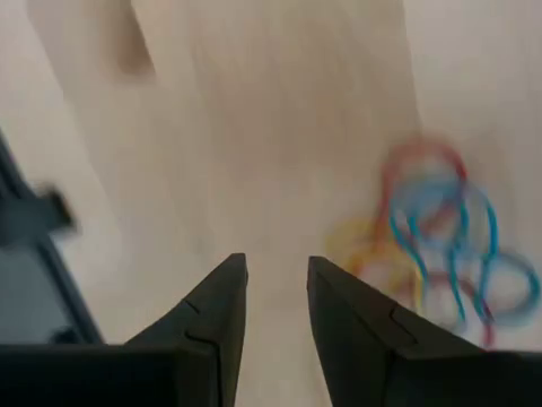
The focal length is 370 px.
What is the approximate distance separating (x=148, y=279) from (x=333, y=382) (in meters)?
0.128

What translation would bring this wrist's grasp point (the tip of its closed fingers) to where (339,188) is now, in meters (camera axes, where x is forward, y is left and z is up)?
(0.039, -0.024, 0.025)

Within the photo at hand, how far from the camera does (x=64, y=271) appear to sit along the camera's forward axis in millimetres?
195

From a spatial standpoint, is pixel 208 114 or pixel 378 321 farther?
pixel 208 114

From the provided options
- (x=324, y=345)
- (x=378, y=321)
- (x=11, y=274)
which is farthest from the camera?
(x=11, y=274)

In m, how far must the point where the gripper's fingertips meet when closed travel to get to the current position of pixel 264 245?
0.056

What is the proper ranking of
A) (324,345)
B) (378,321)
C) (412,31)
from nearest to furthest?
(378,321) → (324,345) → (412,31)

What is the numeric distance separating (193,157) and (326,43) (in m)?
0.069

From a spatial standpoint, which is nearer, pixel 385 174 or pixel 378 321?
pixel 378 321

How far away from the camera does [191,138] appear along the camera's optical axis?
0.152 m

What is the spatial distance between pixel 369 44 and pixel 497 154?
5.9 centimetres

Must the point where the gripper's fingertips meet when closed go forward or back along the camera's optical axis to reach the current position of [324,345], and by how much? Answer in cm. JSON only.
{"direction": "back", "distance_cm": 1.9}

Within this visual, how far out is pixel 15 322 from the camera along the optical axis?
219mm

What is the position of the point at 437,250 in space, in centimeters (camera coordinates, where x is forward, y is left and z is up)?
(15.0, -6.6, -1.9)

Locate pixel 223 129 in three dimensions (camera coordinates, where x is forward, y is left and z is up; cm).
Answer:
(14.8, 2.0, 3.0)

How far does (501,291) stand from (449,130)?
2.76 inches

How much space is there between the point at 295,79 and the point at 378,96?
0.031m

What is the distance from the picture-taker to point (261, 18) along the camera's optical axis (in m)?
0.130

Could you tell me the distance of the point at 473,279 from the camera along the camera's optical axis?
0.499ft

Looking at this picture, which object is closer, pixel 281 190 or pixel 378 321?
pixel 378 321

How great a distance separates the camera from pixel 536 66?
12.2 centimetres

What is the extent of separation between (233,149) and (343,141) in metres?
0.044

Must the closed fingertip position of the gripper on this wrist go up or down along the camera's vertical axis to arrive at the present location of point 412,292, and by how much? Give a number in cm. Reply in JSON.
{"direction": "down", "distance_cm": 1.9}

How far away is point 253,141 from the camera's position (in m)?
0.148

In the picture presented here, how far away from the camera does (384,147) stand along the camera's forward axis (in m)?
0.139

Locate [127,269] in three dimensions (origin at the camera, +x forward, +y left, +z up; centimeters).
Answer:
(18.6, 7.5, -3.5)

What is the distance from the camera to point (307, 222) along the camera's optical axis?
0.157 metres
